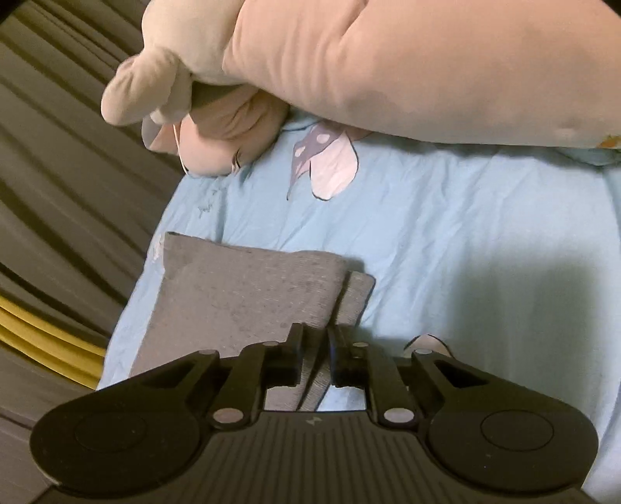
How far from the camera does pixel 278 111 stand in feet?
1.113

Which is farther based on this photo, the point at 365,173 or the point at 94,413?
the point at 365,173

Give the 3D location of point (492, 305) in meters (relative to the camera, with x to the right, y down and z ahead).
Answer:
(0.089, 0.021, 0.124)

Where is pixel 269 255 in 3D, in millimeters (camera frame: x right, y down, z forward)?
(-33, -5, 216)

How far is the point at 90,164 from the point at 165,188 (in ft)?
1.245

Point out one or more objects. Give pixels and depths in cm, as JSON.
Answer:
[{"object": "blue bedsheet", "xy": [466, 240], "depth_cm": 14.8}]

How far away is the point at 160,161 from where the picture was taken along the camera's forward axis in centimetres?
109.5

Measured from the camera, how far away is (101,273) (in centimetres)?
100.8

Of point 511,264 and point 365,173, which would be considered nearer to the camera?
point 511,264

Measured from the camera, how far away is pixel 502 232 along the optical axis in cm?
13.5

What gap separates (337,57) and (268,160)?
222 mm

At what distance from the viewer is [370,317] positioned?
0.547 ft

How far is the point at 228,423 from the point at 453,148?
0.208 metres

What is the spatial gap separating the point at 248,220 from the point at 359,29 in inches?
9.01

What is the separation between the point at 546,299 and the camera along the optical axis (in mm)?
106

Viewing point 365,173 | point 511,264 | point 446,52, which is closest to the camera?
point 446,52

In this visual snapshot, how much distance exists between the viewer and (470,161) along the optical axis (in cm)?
16.6

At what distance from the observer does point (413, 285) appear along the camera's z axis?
0.159 meters
